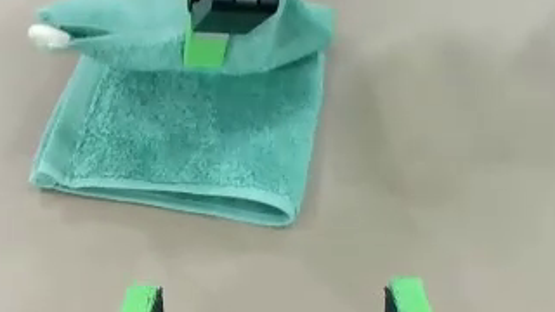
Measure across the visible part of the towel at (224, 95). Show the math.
Real size ≈ 17.7 cm
Endpoints: (75, 73), (320, 110)
Size in the image = √((320 - 75)² + (110 - 73)²) = 248 px
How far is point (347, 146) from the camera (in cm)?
41.2
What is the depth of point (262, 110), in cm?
42.3
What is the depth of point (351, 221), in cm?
37.6
